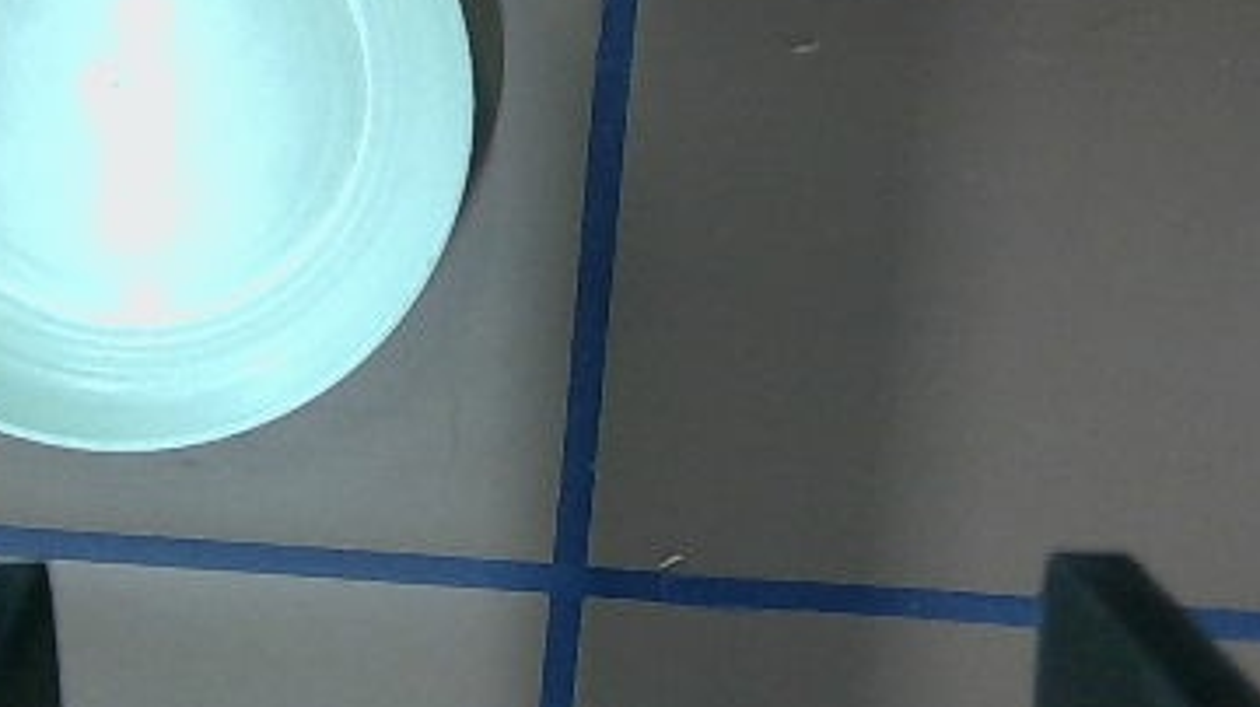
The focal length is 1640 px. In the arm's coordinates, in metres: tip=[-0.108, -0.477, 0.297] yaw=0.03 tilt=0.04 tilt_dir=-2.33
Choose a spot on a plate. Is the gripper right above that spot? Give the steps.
Plate: at (99, 40)
Going straight down, the gripper lands at: (526, 80)
Error right in the image: about -0.116 m
Error up in the image: about 0.012 m
Image right, in the arm's axes = (cos(yaw), sin(yaw)) = (cos(0.03), sin(0.03)) = (1.000, 0.030)
Image up, in the arm's axes = (-sin(yaw), cos(yaw)) = (-0.030, 1.000)
Move = error right * image right + error up * image up = -0.116 * (1.000, 0.030) + 0.012 * (-0.030, 1.000) = (-0.116, 0.009) m
Target = tip + move = (-0.108, -0.477) + (-0.116, 0.009) = (-0.224, -0.468) m
Distance to move = sqrt((-0.116)^2 + 0.009^2) = 0.116 m
Lined up (within 0.02 m)? 0.116 >= 0.02, so no
